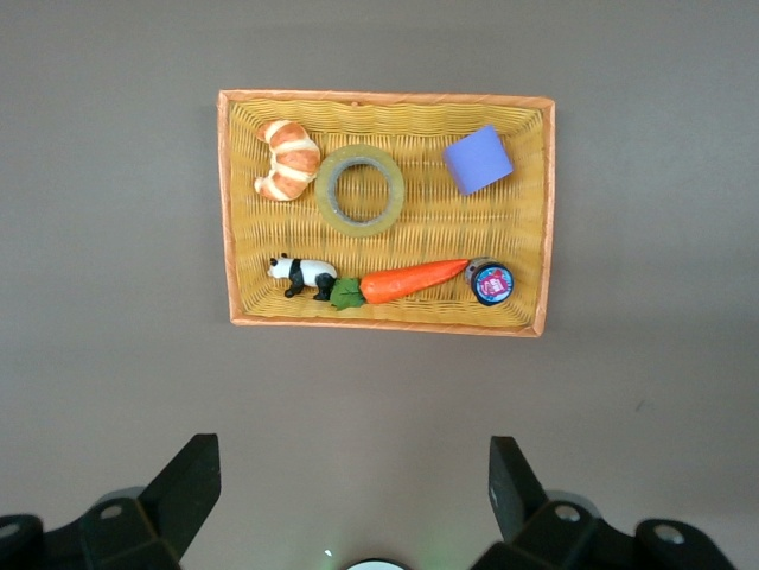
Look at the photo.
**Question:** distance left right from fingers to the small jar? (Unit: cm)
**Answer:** Right 13.3 cm

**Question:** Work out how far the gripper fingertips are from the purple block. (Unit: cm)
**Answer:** 44.4 cm

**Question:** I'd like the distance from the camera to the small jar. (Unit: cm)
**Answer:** 53.7 cm

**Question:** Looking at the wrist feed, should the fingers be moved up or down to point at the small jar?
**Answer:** Up

